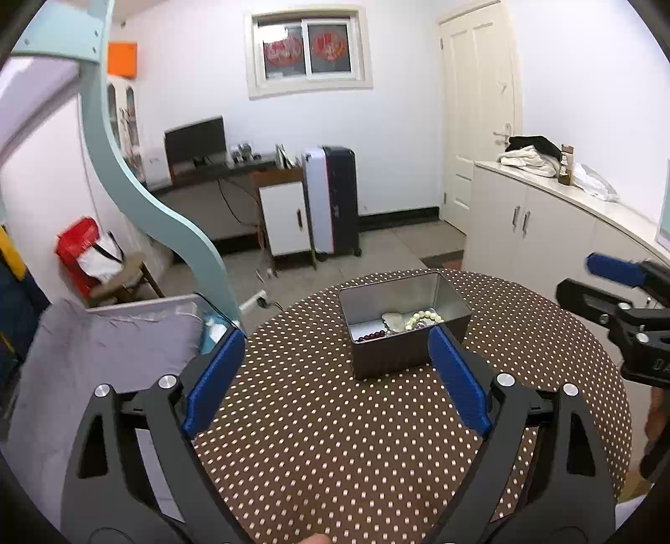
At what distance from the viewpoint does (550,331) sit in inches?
11.02

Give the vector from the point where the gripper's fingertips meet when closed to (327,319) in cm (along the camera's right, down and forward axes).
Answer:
(-1.4, 5.1, 23.9)

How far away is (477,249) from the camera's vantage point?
134.2 centimetres

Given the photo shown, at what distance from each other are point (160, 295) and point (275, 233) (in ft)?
2.984

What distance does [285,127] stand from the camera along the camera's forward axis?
1.869 m

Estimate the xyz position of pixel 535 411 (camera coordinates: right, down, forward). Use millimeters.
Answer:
(62, 48, 52)

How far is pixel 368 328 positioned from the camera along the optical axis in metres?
0.346

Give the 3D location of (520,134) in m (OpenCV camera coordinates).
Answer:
(1.191, -0.809, 1.225)

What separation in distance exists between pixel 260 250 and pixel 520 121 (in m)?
2.242

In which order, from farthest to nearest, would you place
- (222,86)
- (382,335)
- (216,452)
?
1. (222,86)
2. (382,335)
3. (216,452)

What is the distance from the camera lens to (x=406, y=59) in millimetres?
1746

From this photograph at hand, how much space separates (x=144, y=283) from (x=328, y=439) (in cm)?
186.6

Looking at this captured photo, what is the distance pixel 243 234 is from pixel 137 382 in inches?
72.93

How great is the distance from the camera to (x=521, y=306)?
33.5cm

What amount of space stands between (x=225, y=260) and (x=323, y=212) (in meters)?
0.972

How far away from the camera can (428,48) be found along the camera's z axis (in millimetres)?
1694

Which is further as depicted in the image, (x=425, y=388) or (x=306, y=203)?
(x=306, y=203)

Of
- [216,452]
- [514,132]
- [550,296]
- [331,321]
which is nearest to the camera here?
[216,452]

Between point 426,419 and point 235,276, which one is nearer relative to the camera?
point 426,419

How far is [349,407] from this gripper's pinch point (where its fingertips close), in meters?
0.165

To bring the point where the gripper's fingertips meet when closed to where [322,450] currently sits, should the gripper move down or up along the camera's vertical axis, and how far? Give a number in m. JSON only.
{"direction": "down", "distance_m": 0.148}

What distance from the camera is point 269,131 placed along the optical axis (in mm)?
1851

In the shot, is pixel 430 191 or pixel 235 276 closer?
pixel 235 276

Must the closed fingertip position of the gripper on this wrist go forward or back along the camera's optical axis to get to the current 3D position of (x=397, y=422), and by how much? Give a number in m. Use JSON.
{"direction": "forward", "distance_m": 0.090}

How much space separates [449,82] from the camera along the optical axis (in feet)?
5.732

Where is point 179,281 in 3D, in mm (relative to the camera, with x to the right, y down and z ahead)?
(-1270, 179, 1825)

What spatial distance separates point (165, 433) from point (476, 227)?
1.545 metres
